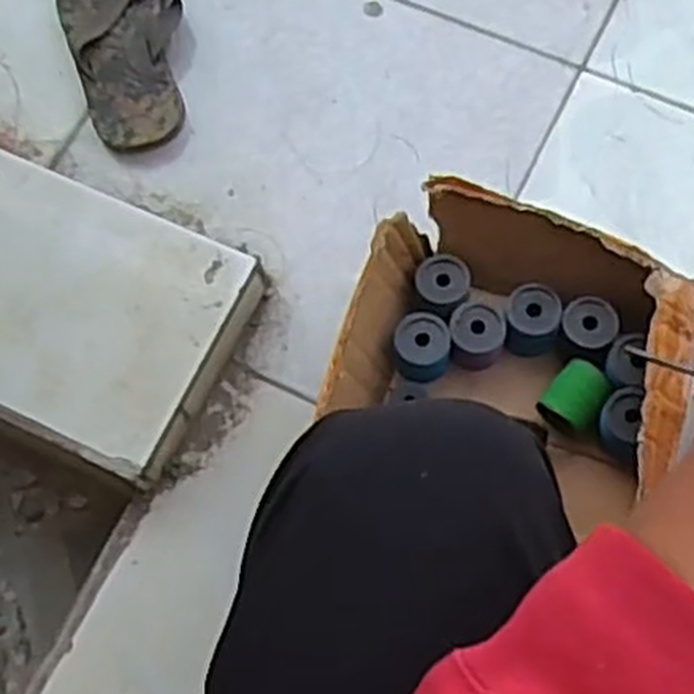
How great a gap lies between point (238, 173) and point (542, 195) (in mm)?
278

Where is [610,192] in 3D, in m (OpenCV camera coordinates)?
(0.237, -0.139, 0.869)

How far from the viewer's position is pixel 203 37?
3.172 feet

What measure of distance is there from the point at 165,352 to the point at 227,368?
59 millimetres

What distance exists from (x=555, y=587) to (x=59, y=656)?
57.3 cm

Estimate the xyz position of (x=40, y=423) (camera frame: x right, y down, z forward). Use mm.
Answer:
(-243, 61, 781)

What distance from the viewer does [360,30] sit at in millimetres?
950

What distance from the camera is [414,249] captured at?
0.789 m

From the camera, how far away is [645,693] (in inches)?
11.16

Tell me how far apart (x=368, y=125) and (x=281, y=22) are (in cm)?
14.5

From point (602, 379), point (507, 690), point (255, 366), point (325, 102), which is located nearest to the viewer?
point (507, 690)

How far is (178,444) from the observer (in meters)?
0.810

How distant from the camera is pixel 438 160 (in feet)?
2.936

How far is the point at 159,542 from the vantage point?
79.0 cm

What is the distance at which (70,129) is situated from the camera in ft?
3.092

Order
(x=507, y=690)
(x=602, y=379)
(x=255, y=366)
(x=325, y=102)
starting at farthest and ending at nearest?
(x=325, y=102) > (x=255, y=366) > (x=602, y=379) > (x=507, y=690)

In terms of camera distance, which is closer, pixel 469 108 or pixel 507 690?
pixel 507 690

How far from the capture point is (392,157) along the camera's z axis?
0.898 meters

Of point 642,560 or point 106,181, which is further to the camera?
point 106,181

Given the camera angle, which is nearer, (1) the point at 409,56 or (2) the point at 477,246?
(2) the point at 477,246

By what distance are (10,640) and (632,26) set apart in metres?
0.835

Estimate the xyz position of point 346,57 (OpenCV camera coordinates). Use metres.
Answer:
(0.000, -0.275, 0.941)

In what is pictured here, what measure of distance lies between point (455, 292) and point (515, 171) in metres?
0.158
